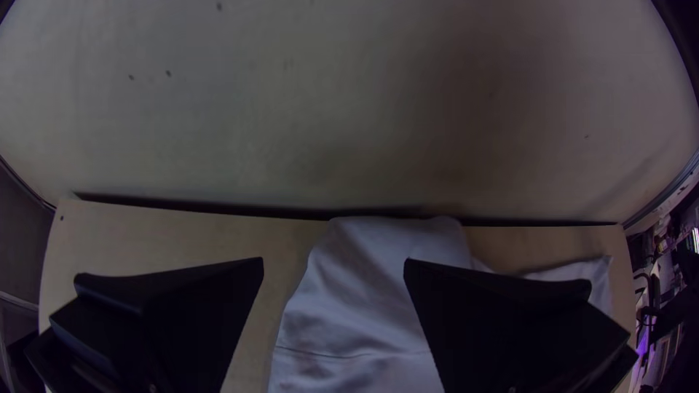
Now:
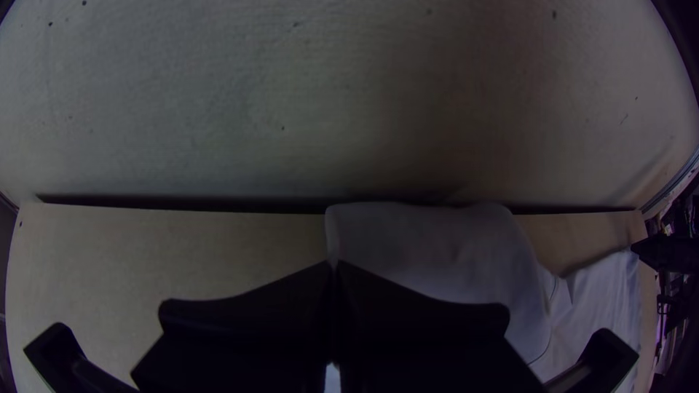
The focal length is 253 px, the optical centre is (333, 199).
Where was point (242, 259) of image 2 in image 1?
[273, 249]
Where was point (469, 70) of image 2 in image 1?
[422, 139]
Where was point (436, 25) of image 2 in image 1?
[400, 118]
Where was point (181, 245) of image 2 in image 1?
[229, 239]
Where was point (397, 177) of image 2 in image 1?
[378, 198]
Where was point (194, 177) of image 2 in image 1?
[238, 193]
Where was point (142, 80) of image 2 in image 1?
[215, 134]
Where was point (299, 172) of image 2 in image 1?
[313, 193]
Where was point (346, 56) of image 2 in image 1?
[346, 135]
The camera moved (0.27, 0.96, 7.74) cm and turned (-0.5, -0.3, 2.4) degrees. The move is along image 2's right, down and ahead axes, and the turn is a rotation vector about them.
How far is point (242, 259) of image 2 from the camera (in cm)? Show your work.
In image 1: (273, 249)
Lens distortion: small
Corrected for the turn = (273, 249) rotated by (0.5, 0.3, -2.4) degrees = (277, 249)
Parallax in x = 277 - 242 = 35 px
Pixels from centre = 277 - 333 = -56 px
Depth = (focal length × move right - pixels from centre × move ahead) / parallax = (253 × 0.27 - (-56) × 7.74) / 35 = (68.31 - (-433.44)) / 35 = 501.75 / 35 = 14.3 cm
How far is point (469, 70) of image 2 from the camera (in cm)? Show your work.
In image 1: (422, 139)
Lens distortion: too large to triangulate
Depth by eye ≈ 8.6 cm
